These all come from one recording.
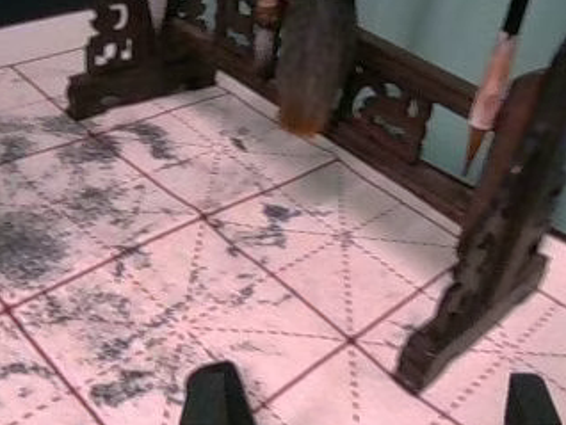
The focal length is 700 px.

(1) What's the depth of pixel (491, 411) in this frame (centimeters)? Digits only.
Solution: 28.2
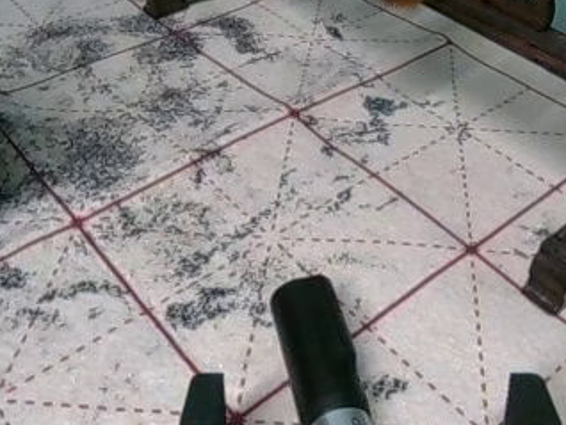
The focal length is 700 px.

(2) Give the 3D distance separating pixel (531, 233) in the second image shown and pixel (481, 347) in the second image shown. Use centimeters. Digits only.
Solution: 5.7
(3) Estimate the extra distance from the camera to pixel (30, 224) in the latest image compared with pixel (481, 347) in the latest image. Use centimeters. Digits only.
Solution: 4.6
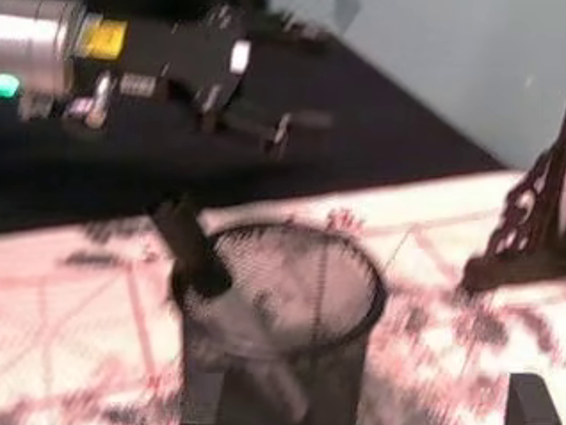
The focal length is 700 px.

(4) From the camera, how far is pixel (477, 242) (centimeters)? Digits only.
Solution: 50.0
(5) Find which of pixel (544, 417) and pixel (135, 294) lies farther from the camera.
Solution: pixel (135, 294)
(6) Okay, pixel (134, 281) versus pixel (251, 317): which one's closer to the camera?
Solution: pixel (251, 317)
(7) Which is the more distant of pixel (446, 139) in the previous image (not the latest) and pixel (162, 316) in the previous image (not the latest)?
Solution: pixel (446, 139) in the previous image (not the latest)
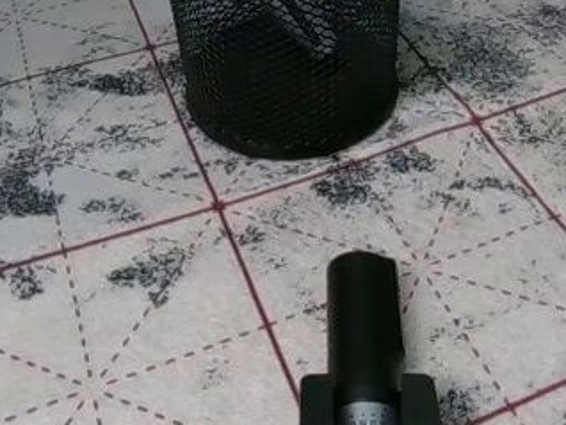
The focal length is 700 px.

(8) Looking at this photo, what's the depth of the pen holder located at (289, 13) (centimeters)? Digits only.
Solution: 21.2
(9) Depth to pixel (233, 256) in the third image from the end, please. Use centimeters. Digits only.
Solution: 25.0
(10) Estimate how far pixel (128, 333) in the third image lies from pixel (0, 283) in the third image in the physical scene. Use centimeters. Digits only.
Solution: 9.2
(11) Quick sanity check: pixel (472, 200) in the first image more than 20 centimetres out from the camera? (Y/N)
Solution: Y
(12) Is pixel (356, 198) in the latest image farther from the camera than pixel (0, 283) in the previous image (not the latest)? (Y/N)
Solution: N
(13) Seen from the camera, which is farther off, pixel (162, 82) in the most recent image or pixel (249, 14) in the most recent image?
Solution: pixel (162, 82) in the most recent image
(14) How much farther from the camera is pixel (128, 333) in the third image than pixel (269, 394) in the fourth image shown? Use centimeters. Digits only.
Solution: 21.1
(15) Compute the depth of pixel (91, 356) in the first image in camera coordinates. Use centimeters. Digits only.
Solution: 28.4
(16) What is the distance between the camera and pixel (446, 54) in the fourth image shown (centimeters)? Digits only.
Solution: 28.9
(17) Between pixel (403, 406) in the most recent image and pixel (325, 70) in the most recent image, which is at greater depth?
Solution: pixel (325, 70) in the most recent image
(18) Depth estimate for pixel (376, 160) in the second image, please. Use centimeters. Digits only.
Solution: 28.4
